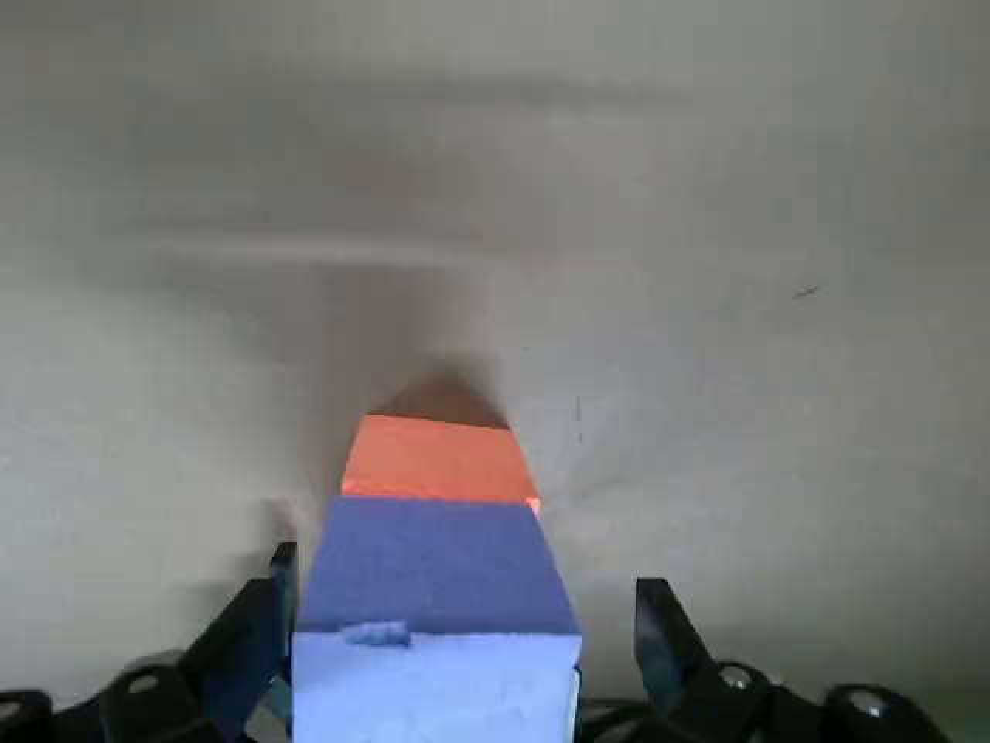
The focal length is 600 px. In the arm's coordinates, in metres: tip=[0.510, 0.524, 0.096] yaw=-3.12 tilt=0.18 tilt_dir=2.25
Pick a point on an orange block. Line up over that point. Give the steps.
Orange block: at (404, 457)
Spot straight below the gripper: (464, 584)
Offset right in the picture ≈ -0.017 m
Offset up in the picture ≈ 0.016 m
Picture right, in the arm's axes = (cos(yaw), sin(yaw)) = (cos(-3.12), sin(-3.12)) = (-1.000, -0.022)
Picture up, in the arm's axes = (-sin(yaw), cos(yaw)) = (0.022, -1.000)
Move = offset right * picture right + offset up * picture up = -0.017 * (-1.000, -0.022) + 0.016 * (0.022, -1.000) = (0.017, -0.016) m
New position = tip + move = (0.510, 0.524) + (0.017, -0.016) = (0.527, 0.508) m
Distance to move = sqrt(0.017^2 + (-0.016)^2) = 0.023 m
Lined up before the move (within 0.02 m)? 0.023 >= 0.02, so no
